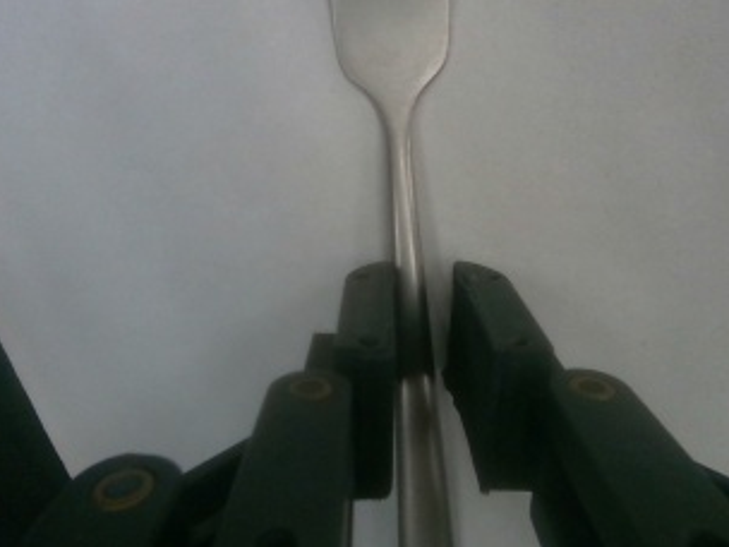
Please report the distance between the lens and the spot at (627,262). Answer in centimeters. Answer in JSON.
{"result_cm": 10.9}

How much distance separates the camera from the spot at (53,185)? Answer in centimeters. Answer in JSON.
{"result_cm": 11.3}

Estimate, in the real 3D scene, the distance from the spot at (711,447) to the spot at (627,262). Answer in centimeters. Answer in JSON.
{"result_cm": 4.5}

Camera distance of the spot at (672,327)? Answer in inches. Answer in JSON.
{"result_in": 4.3}

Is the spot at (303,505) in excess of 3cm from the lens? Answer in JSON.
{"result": true}

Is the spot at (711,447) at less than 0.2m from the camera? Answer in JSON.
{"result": true}

